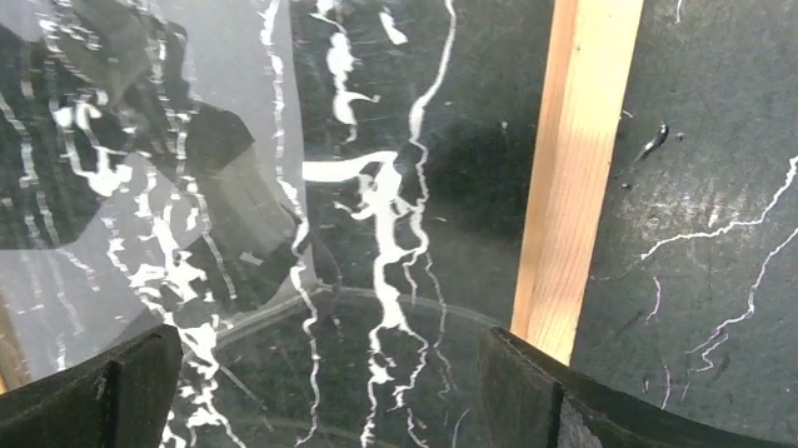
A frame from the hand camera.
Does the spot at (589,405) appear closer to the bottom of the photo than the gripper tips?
Yes.
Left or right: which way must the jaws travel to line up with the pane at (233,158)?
The answer is left.
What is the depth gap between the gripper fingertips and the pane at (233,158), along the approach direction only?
0.084 m.
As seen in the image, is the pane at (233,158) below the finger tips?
No.
